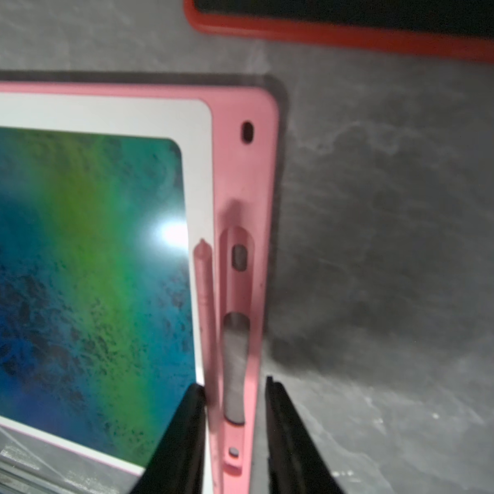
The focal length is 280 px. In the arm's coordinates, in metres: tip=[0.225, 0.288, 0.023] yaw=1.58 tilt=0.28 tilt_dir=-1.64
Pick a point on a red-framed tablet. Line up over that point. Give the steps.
Red-framed tablet: pixel (216, 21)
Where the gripper would land: (224, 385)
Offset right in the image ~ -0.004 m
Offset up in the image ~ 0.102 m
Image right, in the arm's axes = (cos(yaw), sin(yaw)) = (cos(1.58), sin(1.58)) = (-0.009, 1.000)
Image up, in the arm's axes = (-sin(yaw), cos(yaw)) = (-1.000, -0.009)
Move = offset right * image right + offset up * image up = -0.004 * (-0.009, 1.000) + 0.102 * (-1.000, -0.009) = (-0.102, -0.005) m
Target = tip + move = (0.225, 0.288) + (-0.102, -0.005) = (0.123, 0.283) m
Distance to move = sqrt((-0.102)**2 + (-0.005)**2) = 0.102 m
Lined up before moving (within 0.02 m)? 0.102 >= 0.02, so no
